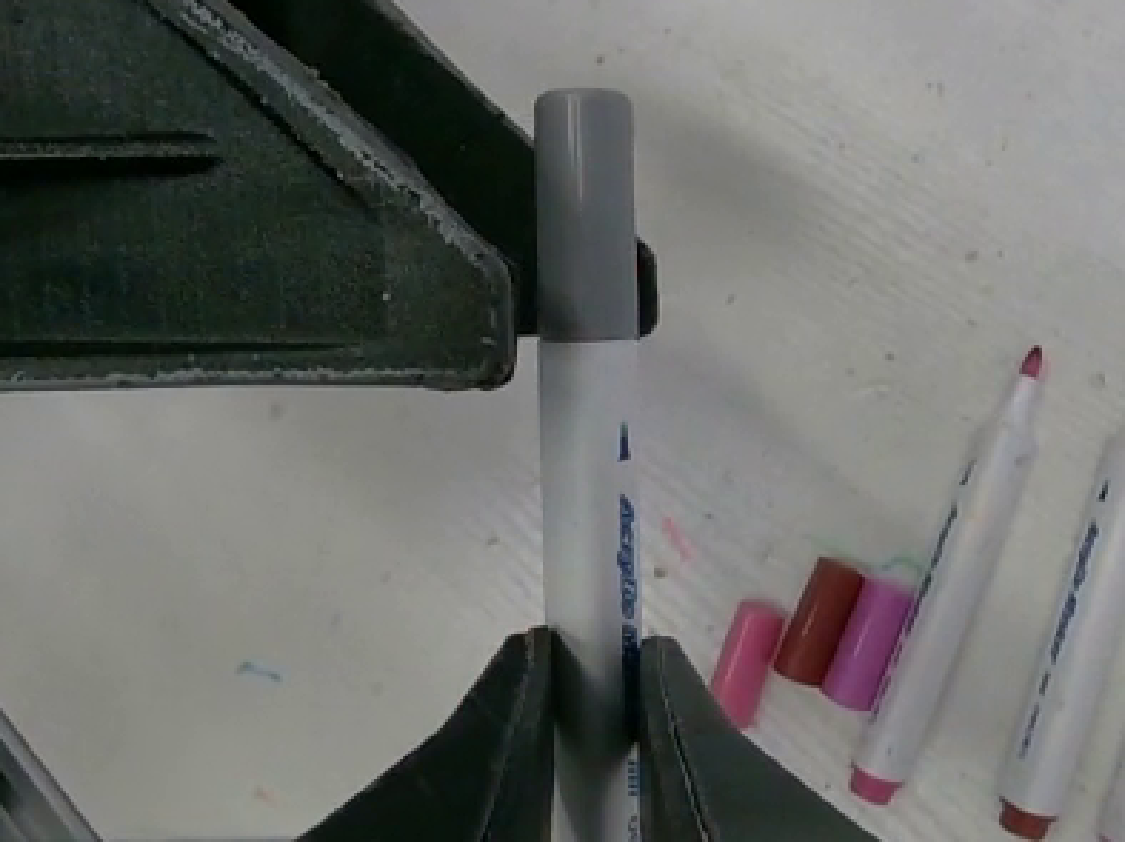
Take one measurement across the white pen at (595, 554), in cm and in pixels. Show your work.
Real span ≈ 1.2 cm
Edges: (543, 555), (637, 554)
Apparent span = √((637 - 543)² + (555 - 554)²) = 94 px
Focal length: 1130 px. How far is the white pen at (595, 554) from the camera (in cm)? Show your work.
Depth = focal length · real span / apparent span = 1130 · 1.2 / 94 = 14.4 cm
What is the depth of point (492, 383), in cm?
11.3
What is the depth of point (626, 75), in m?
0.312
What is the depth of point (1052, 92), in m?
0.268
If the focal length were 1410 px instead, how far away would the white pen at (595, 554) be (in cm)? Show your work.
Depth = focal length · real span / apparent span = 1410 · 1.2 / 94 = 18.0 cm
